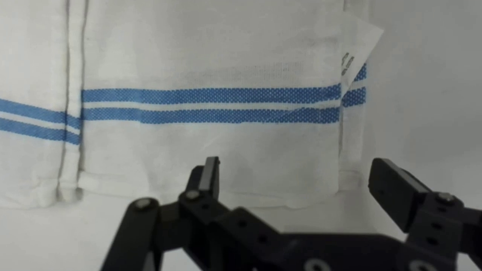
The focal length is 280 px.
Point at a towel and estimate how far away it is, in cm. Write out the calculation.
Position in the image: (213, 78)
Edges: (82, 96), (340, 104)
Size in pixels = √((340 - 82)² + (104 - 96)²) = 258 px
Physical size ≈ 18.6 cm
Distance = focal length · physical size / size in pixels = 280 · 18.6 / 258 = 20.2 cm
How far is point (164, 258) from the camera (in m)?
0.245
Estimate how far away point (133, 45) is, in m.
0.192
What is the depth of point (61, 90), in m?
0.208
